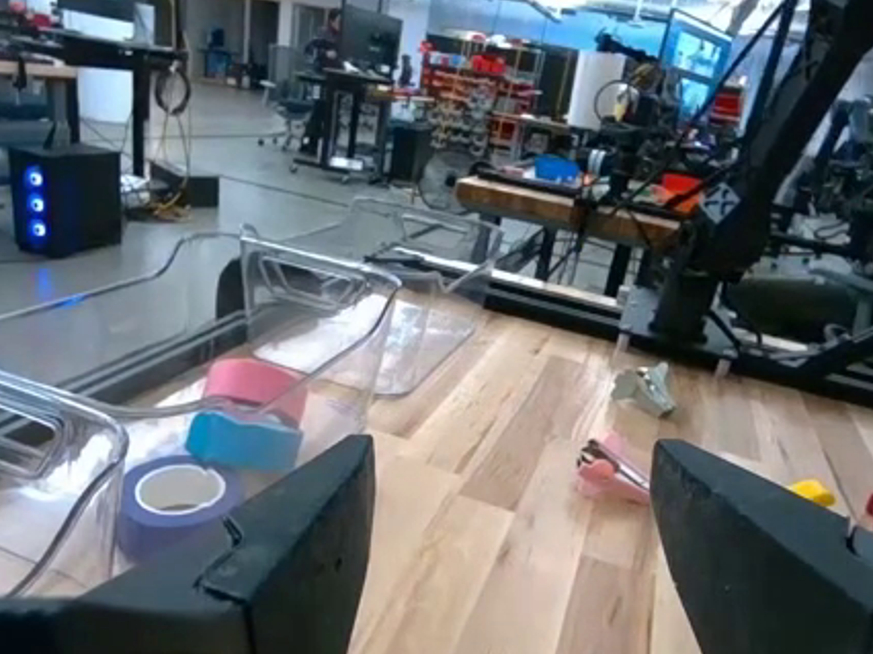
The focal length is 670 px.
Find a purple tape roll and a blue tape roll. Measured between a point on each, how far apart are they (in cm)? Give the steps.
Purple tape roll: at (181, 493), depth ≈ 33.4 cm
Blue tape roll: at (232, 441), depth ≈ 36.3 cm
Offset in the image plane ≈ 2.8 cm
Depth offset = 36.3 - 33.4 = 2.9 cm
Straight-line distance = √(offset in the image plane² + depth offset²) = √(2.8² + 2.9²) = 4.0 cm
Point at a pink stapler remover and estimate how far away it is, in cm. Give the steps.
Pixel: (609, 474)
Edges: (578, 468), (636, 468)
Size in pixels = 636 - 578 = 58 px
Actual size ≈ 4.3 cm
Depth = focal length · actual size / size in pixels = 670 · 4.3 / 58 = 49.7 cm
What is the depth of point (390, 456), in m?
0.452
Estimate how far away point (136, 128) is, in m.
4.179
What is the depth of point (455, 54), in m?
4.377
